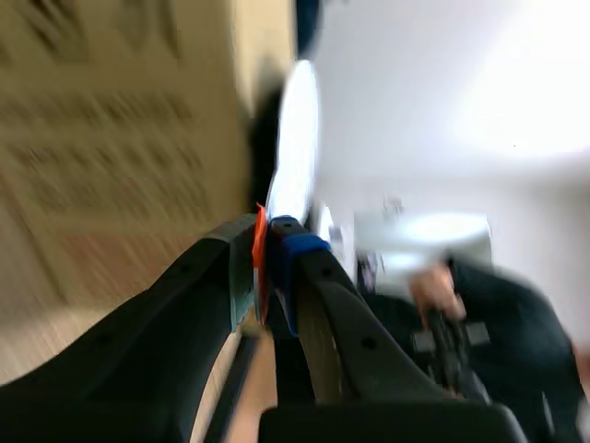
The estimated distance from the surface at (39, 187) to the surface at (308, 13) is 1.7 feet.
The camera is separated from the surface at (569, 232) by 7.6 feet.
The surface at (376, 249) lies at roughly 8.9 feet from the camera.
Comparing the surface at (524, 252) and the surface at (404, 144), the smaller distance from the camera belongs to the surface at (404, 144).
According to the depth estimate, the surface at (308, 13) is 1.7 feet from the camera.
